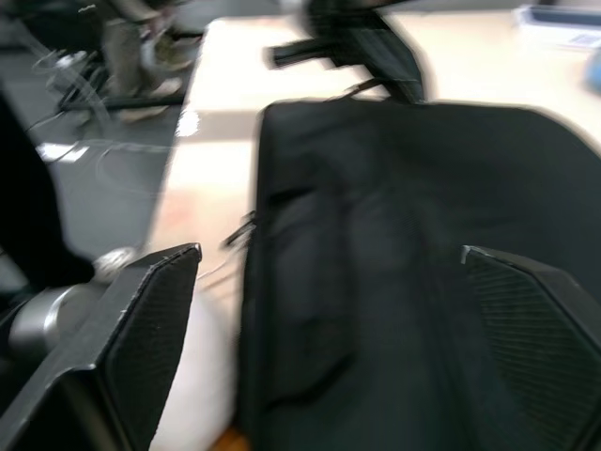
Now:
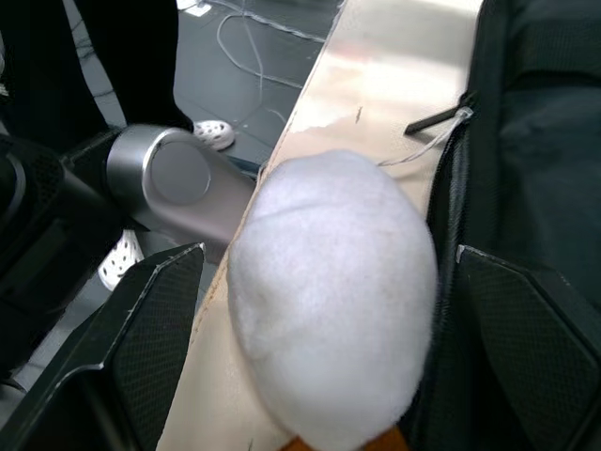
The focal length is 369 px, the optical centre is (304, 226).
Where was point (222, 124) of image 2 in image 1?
[126, 250]
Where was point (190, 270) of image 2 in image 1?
on the gripper
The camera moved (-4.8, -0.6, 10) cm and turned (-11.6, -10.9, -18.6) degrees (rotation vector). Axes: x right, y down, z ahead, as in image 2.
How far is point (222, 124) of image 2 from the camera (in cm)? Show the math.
In image 1: (126, 250)
Lens distortion: small
Corrected for the turn = (126, 250) rotated by (11.6, 10.9, 18.6) degrees = (216, 132)
Shift in y = 132 - 124 = 8 px, too small to triangulate
Estimated depth ≈ 98.7 cm
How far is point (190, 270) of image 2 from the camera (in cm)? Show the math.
In image 1: it moves with the camera, so can't triangulate
Estimated depth ≈ 9.0 cm
